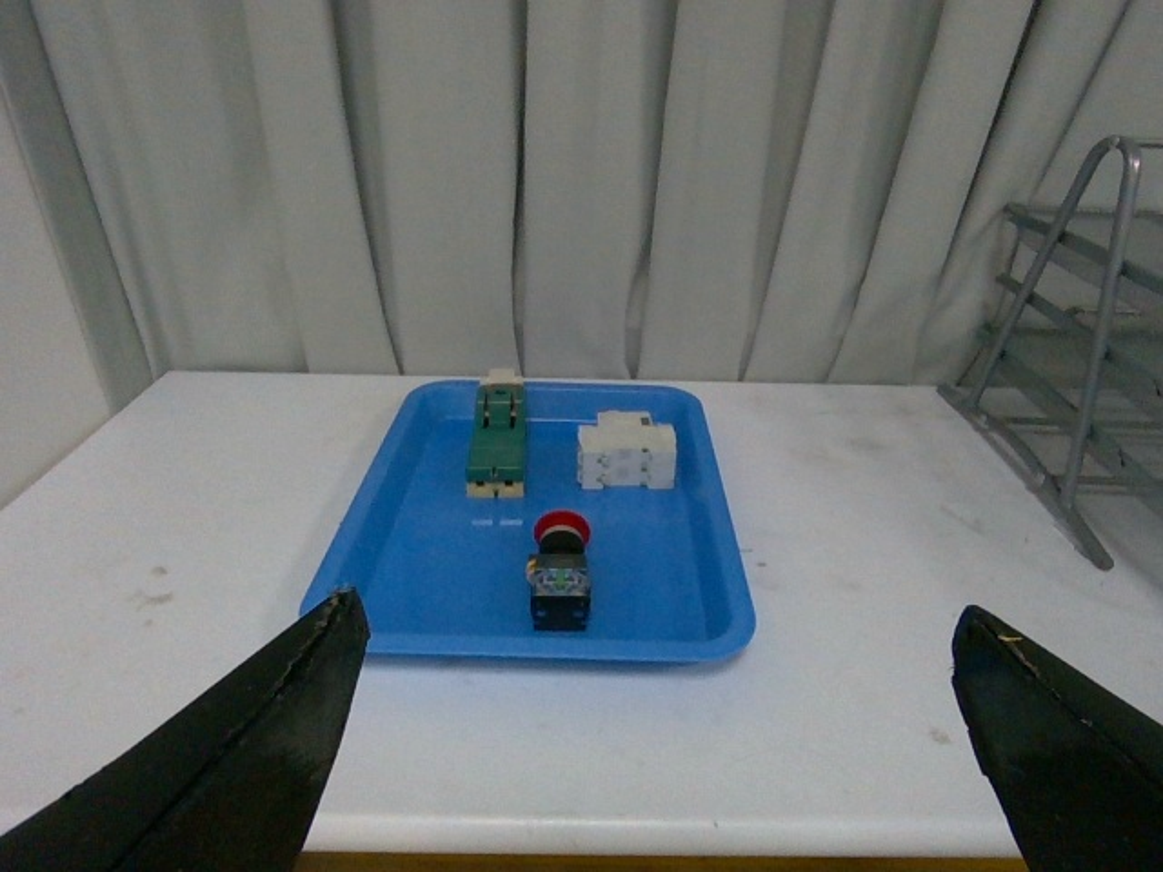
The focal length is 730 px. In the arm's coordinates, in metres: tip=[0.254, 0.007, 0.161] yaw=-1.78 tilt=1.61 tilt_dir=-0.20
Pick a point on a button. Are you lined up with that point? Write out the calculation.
Button: pixel (560, 578)
Going straight down, the gripper lands: below the picture
Offset right in the picture ~ -0.017 m
Offset up in the picture ~ 0.283 m
Picture right, in the arm's axes = (cos(yaw), sin(yaw)) = (cos(-1.78), sin(-1.78)) = (-0.208, -0.978)
Picture up, in the arm's axes = (-sin(yaw), cos(yaw)) = (0.978, -0.208)
Move = offset right * picture right + offset up * picture up = -0.017 * (-0.208, -0.978) + 0.283 * (0.978, -0.208) = (0.280, -0.042) m
Goal = tip + move = (0.254, 0.007) + (0.280, -0.042) = (0.534, -0.035) m
Length of the move = sqrt(0.280**2 + (-0.042)**2) = 0.283 m
Lined up (within 0.02 m)? 0.283 >= 0.02, so no
